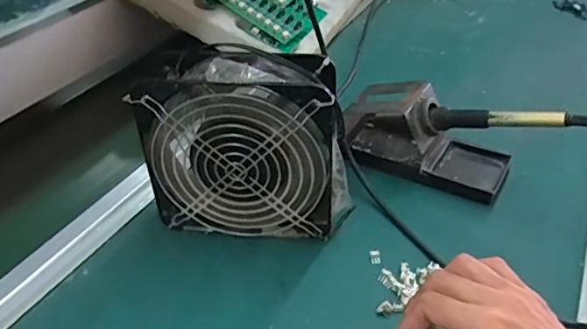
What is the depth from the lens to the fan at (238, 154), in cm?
43.4
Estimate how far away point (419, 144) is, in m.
0.481
